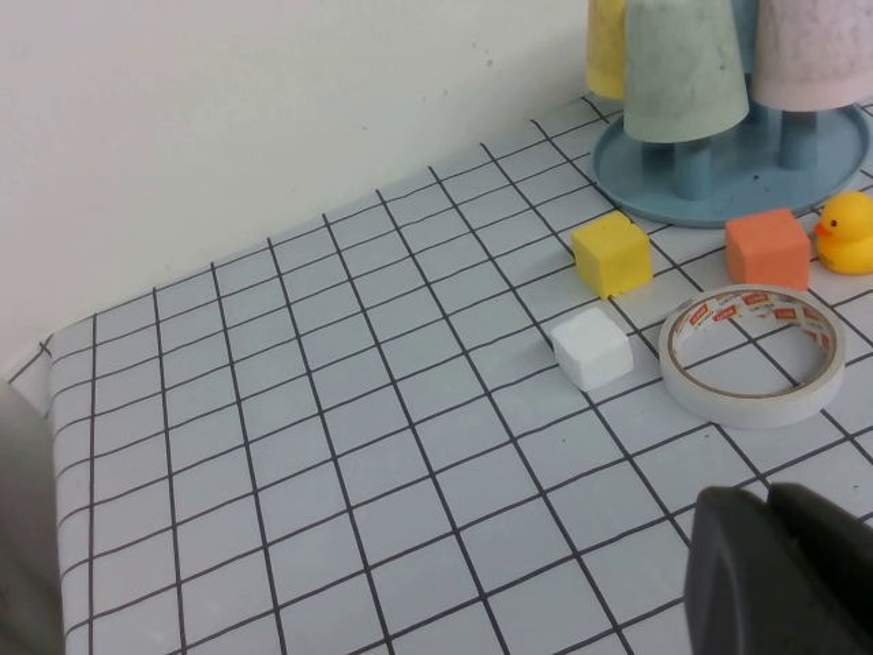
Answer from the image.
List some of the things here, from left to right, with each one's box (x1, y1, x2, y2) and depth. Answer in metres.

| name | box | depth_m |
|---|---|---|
| white cube | [551, 307, 634, 392] | 0.449 |
| yellow cube | [572, 212, 652, 299] | 0.491 |
| yellow plastic cup | [587, 0, 626, 101] | 0.552 |
| white tape roll | [659, 285, 846, 428] | 0.415 |
| orange cube | [726, 209, 812, 291] | 0.459 |
| pink plastic cup | [753, 0, 873, 112] | 0.487 |
| yellow rubber duck | [814, 192, 873, 276] | 0.464 |

